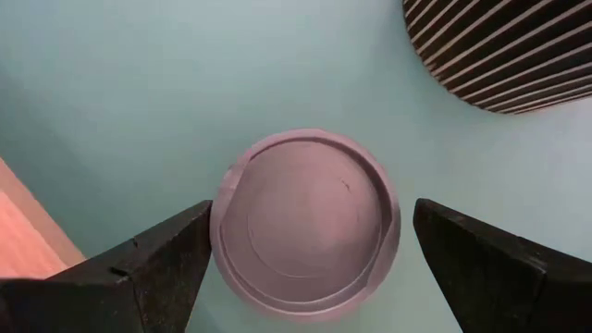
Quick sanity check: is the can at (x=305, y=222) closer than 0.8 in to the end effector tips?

Yes

